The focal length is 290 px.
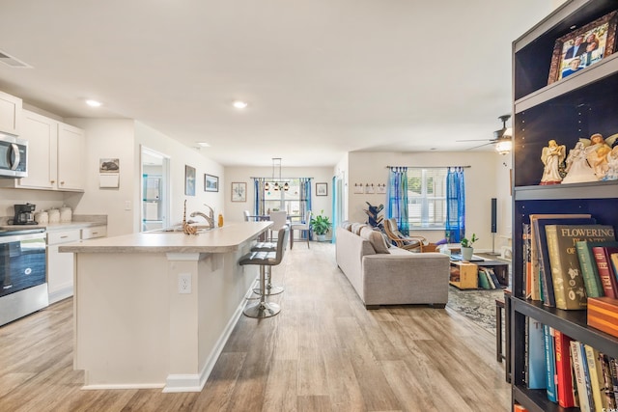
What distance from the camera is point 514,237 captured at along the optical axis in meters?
1.09

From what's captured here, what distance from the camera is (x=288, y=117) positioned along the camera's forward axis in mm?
4059

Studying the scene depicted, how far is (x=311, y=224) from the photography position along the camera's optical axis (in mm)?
8852

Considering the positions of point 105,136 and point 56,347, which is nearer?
point 56,347

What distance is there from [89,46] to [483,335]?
13.5ft

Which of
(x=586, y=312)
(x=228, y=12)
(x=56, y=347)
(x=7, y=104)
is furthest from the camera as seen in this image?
(x=7, y=104)

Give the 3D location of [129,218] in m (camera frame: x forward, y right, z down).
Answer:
(4.14, -2.54, 0.18)

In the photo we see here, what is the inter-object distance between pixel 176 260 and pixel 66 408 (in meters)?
1.03

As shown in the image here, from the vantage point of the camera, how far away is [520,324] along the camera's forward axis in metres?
1.09

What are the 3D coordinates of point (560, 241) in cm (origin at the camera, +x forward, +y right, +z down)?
(95, 82, 12)

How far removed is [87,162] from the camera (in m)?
4.12

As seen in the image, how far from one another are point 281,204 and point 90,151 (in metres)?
5.79

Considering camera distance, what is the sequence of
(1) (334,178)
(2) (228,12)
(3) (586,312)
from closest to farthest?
1. (3) (586,312)
2. (2) (228,12)
3. (1) (334,178)

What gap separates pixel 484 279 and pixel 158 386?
4028 millimetres

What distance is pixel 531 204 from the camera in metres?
1.12

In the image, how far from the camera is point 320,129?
473 centimetres

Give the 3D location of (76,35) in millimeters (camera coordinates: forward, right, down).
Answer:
(2123, -1691, -1245)

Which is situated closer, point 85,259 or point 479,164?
point 85,259

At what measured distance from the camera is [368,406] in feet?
5.68

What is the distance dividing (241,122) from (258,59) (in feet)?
6.27

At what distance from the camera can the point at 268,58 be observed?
2.47 meters

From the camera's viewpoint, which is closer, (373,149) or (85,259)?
(85,259)

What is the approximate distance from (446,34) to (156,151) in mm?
4430
